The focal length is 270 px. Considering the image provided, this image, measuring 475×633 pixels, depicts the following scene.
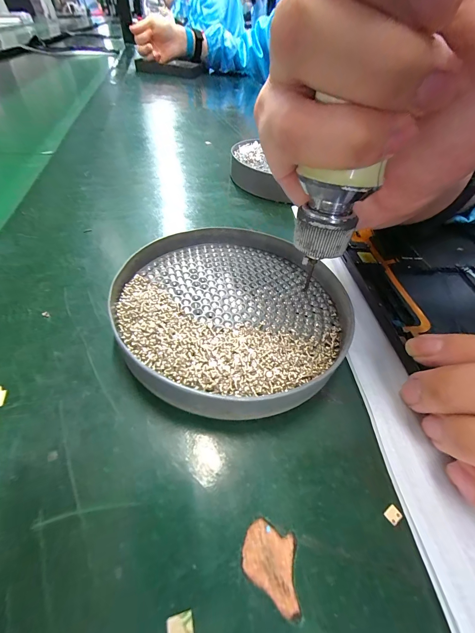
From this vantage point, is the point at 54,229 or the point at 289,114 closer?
the point at 289,114

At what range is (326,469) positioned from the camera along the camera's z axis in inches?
3.86

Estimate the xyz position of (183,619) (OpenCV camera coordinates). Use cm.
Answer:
(-1.4, 7.9, 7.0)

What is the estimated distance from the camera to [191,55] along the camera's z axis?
76.3cm

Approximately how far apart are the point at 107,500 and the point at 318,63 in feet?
0.477

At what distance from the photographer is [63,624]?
67 millimetres

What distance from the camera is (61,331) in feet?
0.418

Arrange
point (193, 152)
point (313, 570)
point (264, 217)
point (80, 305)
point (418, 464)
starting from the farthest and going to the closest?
point (193, 152) > point (264, 217) > point (80, 305) > point (418, 464) > point (313, 570)

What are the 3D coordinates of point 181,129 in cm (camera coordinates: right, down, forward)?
(-7.9, -26.2, 37.7)

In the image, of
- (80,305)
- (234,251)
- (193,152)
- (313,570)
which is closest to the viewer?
(313,570)

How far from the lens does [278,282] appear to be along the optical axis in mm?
157

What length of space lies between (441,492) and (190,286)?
13.5cm

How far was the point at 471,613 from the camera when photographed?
0.074m

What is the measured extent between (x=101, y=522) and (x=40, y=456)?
0.031m

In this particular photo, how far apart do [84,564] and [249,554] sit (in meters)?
0.047

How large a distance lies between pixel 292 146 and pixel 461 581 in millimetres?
143

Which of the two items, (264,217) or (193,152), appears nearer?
(264,217)

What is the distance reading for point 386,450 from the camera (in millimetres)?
103

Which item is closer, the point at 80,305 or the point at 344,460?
the point at 344,460

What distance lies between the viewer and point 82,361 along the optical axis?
4.65 inches

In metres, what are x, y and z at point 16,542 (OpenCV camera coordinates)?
(-0.063, 0.064, 0.076)

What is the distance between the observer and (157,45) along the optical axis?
2.385 feet

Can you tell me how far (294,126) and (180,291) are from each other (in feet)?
0.287
